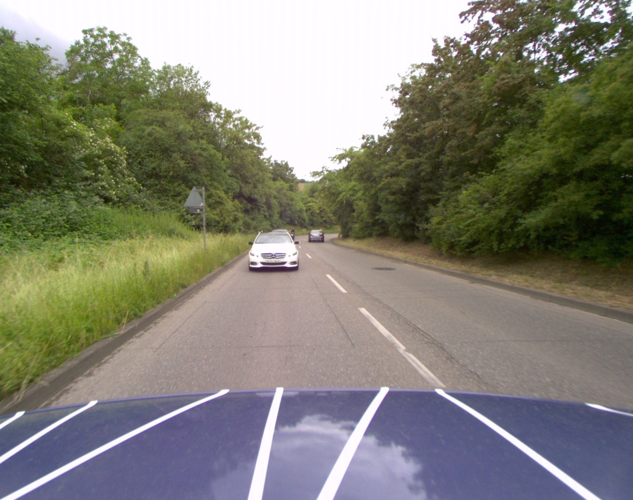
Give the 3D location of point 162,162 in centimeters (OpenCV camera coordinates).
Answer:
(-1184, -660, 2201)

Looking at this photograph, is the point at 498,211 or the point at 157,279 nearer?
the point at 157,279

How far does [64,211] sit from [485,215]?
1700 centimetres

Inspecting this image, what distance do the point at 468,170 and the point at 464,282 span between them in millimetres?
7921

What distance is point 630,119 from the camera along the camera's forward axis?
5439mm

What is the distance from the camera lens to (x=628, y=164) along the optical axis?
537 centimetres

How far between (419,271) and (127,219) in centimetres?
1523

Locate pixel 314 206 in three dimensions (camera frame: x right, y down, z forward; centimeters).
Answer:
(-121, -1060, 7485)

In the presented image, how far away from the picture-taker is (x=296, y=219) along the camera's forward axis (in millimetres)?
69076

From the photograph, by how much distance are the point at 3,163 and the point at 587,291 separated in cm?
2013

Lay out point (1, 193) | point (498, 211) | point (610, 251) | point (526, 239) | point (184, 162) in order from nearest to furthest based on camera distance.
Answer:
point (610, 251), point (526, 239), point (498, 211), point (1, 193), point (184, 162)

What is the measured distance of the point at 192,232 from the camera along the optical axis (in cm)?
1990

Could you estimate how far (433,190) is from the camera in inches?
611

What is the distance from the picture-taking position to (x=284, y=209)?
62934 mm

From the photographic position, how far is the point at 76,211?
1377 cm

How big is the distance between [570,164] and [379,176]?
41.9ft

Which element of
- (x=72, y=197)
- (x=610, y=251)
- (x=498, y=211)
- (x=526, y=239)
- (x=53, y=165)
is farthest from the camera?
(x=53, y=165)

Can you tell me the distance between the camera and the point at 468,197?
10.7 m

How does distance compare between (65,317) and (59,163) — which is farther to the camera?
(59,163)

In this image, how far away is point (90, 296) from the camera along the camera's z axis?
465 centimetres

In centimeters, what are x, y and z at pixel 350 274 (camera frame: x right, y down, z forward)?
(108, 85, 1123)

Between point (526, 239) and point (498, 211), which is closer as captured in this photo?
point (526, 239)

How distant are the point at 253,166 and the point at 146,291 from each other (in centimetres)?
3537
